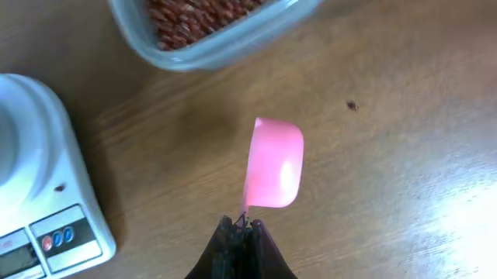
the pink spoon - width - 0.03m.
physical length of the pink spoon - 0.04m.
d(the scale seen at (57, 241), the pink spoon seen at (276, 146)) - 0.26m.
